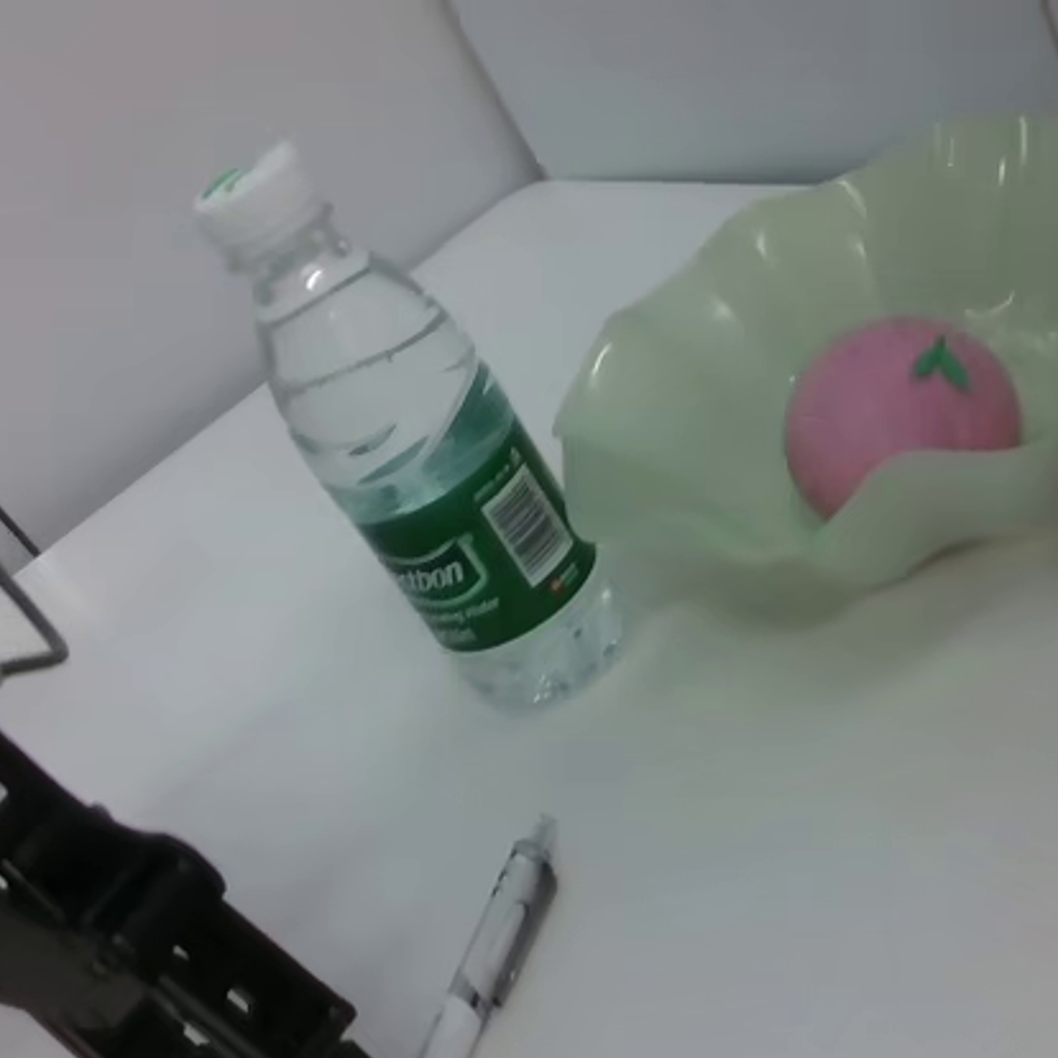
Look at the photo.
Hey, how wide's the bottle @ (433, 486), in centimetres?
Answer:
5.8 cm
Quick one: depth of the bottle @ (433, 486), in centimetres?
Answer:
43.7 cm
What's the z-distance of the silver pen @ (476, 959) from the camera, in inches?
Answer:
15.6 in
